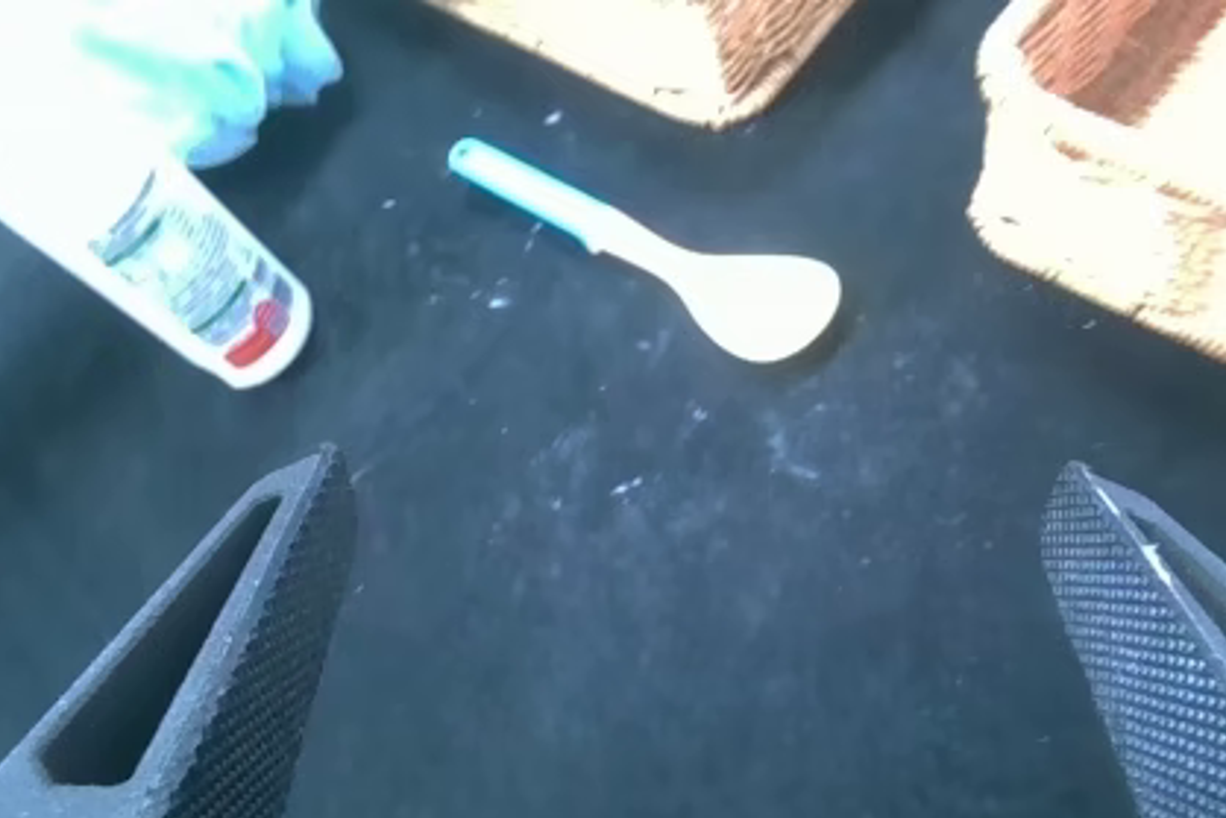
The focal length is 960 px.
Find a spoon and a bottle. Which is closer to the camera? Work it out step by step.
Spoon: at (761, 297), depth ≈ 33.6 cm
Bottle: at (89, 189), depth ≈ 30.3 cm
Depths: 30.3 < 33.6
Closer: bottle
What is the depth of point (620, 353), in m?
0.353
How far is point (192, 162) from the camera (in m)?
0.414
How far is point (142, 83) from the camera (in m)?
0.385
